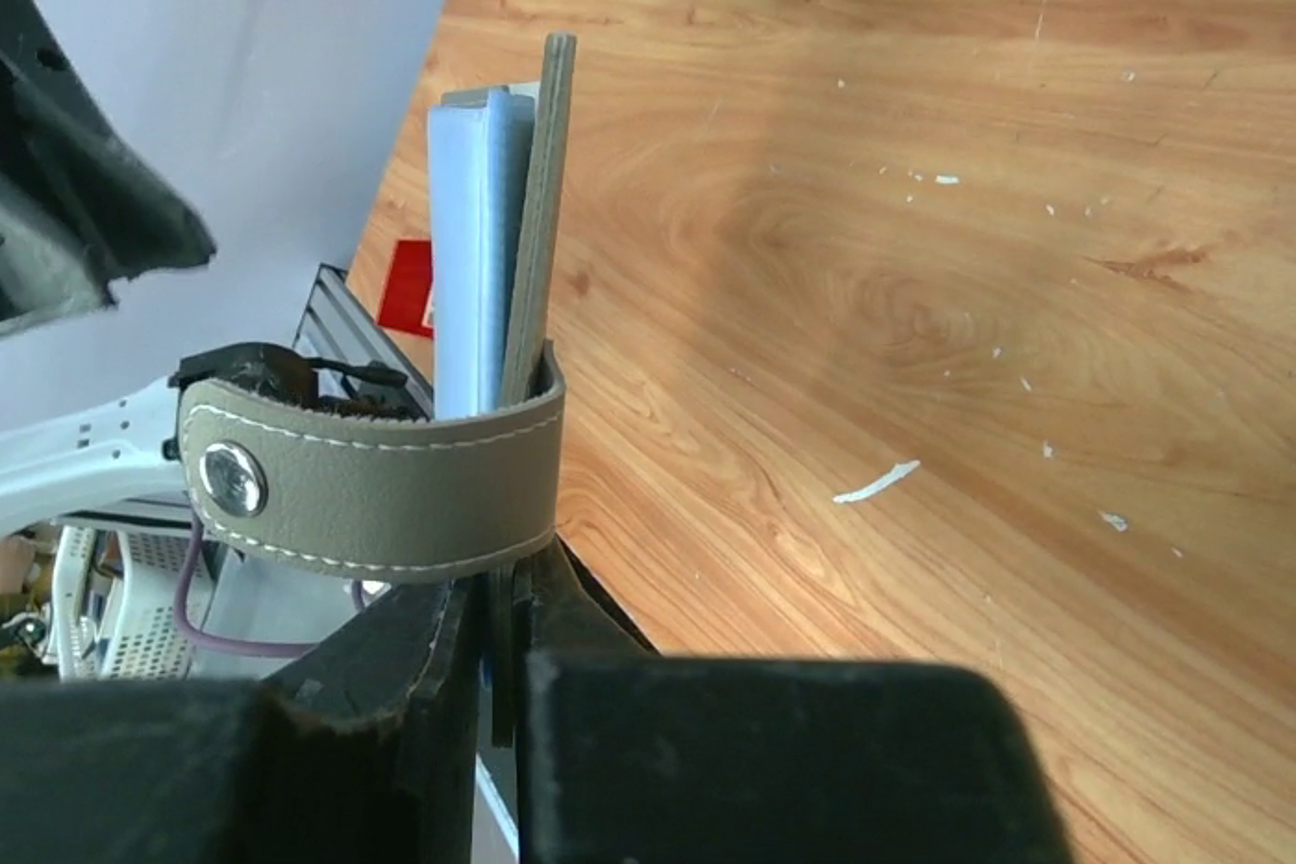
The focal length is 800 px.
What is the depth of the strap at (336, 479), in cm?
9.9
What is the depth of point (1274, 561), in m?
0.186
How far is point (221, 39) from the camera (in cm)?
64.5
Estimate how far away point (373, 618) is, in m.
0.095
